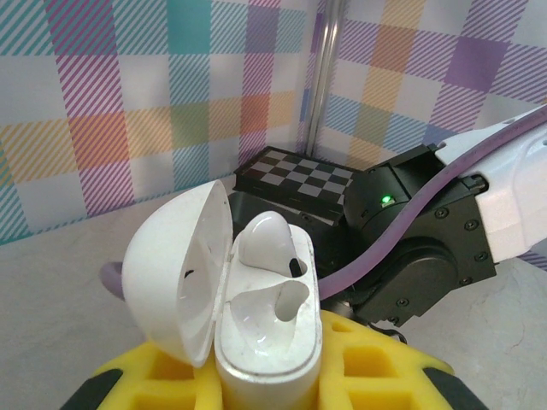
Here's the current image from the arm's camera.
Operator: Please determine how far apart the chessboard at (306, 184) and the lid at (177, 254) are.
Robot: Roughly 63.3 centimeters
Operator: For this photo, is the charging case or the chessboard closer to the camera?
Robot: The charging case
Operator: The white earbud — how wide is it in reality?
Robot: Roughly 1.3 centimeters
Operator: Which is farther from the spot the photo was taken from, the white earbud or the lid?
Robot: The white earbud
